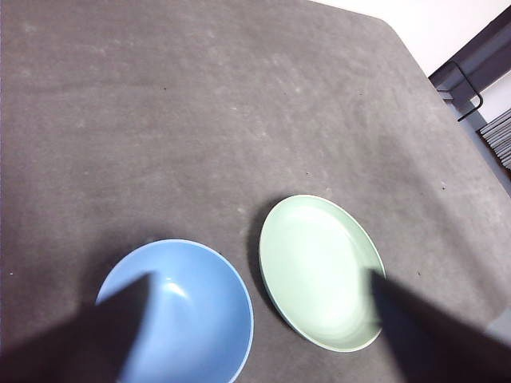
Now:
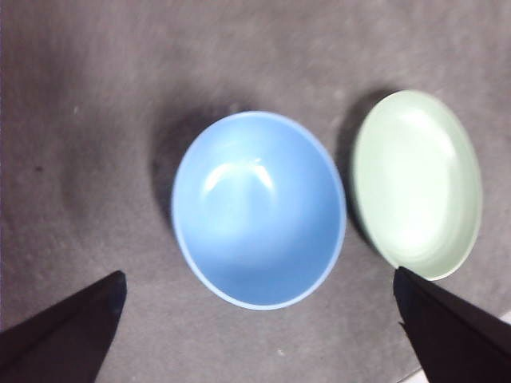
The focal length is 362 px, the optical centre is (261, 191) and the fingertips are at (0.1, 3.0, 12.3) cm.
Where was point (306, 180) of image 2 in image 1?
[217, 287]
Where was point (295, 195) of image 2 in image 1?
[210, 302]
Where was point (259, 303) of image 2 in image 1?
out of view
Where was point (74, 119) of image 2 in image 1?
[10, 282]
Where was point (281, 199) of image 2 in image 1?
[197, 310]
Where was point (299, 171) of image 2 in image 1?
[210, 281]
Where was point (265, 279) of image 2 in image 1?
out of view
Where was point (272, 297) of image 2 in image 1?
out of view
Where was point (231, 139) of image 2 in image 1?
[145, 266]
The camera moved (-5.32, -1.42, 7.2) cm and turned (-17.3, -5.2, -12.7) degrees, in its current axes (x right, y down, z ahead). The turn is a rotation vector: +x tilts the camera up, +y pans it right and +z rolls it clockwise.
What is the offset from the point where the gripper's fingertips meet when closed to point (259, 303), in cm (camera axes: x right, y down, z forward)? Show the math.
Same point in image 1: out of view, so can't triangulate
Depth ≈ 24.3 cm
Right of the camera = (x - centre x) * depth / focal length = (259 - 261) * 24.3 / 362 = -0.1 cm
Down from the camera = (y - centre y) * depth / focal length = (303 - 191) * 24.3 / 362 = 7.5 cm
From the fingertips = (right, down, depth) - fingertips = (-0.1, 7.5, 24.3) - (0.1, 3.0, 12.3) = (-0.2, 4.5, 12.0) cm
Is that point where the fingertips would close? no
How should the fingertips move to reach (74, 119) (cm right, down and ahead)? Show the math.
Same point in image 1: (10, 282)
Lens distortion: small
With the camera's turn undone = (10, 282) rotated by (17.3, 5.2, 12.7) degrees = (56, 120)
Parallax in x = 56 - 74 = -18 px
Pixels from centre = 56 - 261 = -205 px
Depth = (focal length * move right - pixels from centre * move ahead) / parallax = (362 * (-5.32) - (-205) * 7.2) / (-18) = (-1925.84 - (-1476)) / (-18) = -449.84 / (-18) = 25.0 cm
Right of the camera = (x - centre x) * depth / focal length = (74 - 261) * 25.0 / 362 = -12.9 cm
Down from the camera = (y - centre y) * depth / focal length = (119 - 191) * 25.0 / 362 = -5.0 cm
From the fingertips = (right, down, depth) - fingertips = (-12.9, -5.0, 25.0) - (0.1, 3.0, 12.3) = (-13.0, -8.0, 12.7) cm
Is that point where the fingertips would close? no
